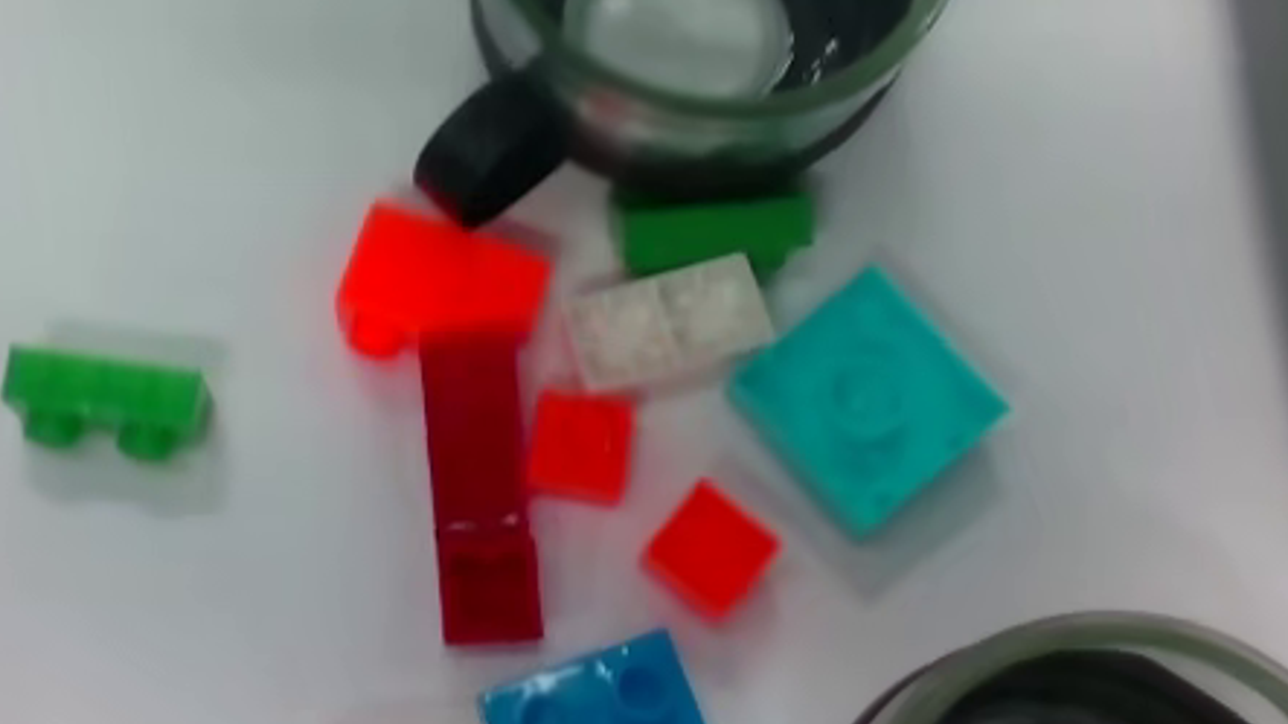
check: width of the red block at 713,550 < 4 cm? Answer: Yes.
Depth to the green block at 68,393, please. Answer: It's roughly 28.2 cm from the lens.
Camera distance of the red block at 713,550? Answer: 27.7 cm, roughly.
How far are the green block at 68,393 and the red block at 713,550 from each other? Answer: I'd say 10.5 cm.
